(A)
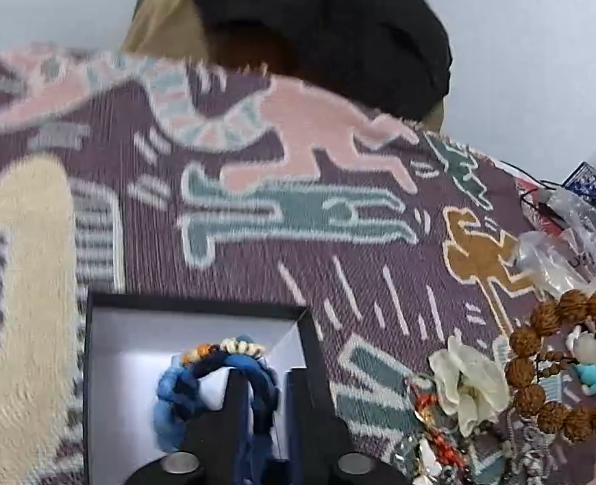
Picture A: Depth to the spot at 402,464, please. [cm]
23.2 cm
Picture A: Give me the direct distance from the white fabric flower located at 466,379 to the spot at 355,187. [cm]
20.5 cm
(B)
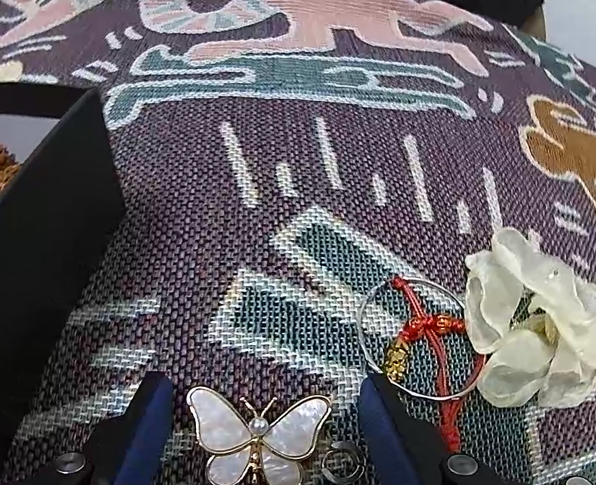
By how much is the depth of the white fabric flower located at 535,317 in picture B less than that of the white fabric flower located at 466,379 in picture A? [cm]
13.2 cm
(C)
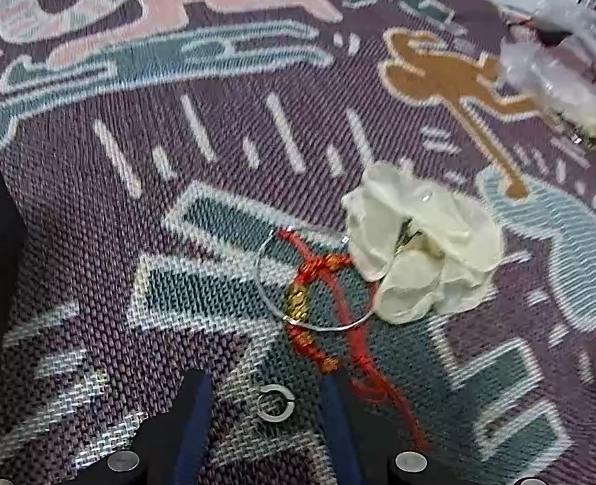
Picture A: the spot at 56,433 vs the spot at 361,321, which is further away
The spot at 361,321
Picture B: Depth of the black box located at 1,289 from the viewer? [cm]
8.8 cm
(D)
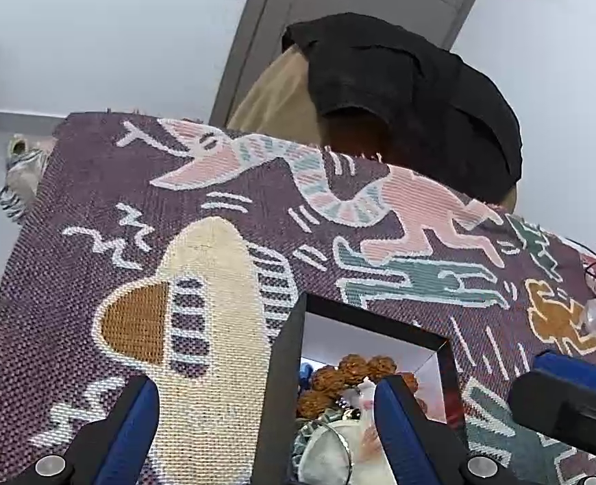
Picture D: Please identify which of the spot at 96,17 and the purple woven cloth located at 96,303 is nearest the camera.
The purple woven cloth located at 96,303
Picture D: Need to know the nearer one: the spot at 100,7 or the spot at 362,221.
The spot at 362,221
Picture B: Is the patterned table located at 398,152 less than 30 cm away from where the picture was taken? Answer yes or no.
Yes
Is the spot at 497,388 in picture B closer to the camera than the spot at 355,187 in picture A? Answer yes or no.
Yes
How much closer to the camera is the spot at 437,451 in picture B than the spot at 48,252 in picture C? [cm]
6.8 cm
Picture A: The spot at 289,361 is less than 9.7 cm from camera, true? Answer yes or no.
No
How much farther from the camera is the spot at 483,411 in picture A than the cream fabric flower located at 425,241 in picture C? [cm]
10.1 cm
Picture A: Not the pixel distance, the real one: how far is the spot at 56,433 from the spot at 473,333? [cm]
32.6 cm
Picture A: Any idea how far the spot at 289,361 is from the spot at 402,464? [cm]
11.4 cm
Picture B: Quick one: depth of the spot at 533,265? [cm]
15.2 cm
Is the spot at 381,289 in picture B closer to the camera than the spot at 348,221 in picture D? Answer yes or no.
Yes
